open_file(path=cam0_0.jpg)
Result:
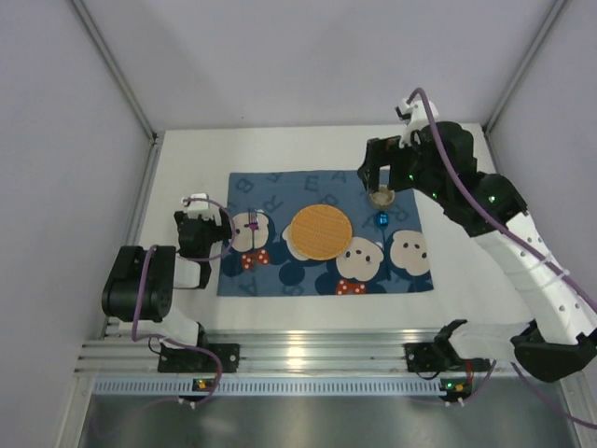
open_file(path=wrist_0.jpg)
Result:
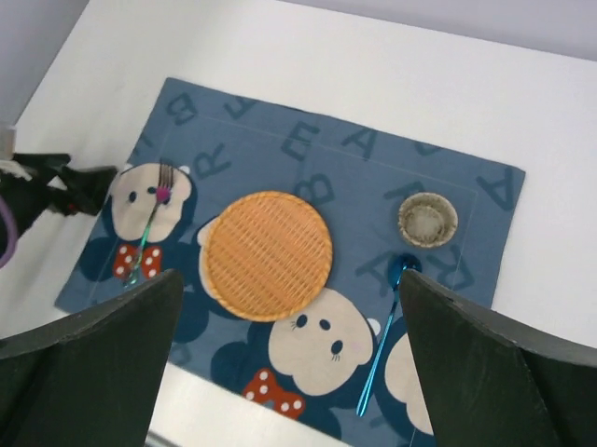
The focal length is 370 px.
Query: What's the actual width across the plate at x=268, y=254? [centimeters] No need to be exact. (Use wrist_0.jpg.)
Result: The plate at x=268, y=254 measures 18 cm across.
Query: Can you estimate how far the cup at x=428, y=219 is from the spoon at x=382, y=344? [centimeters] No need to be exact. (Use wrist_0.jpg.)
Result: The vector from the spoon at x=382, y=344 to the cup at x=428, y=219 has a length of 18 cm.
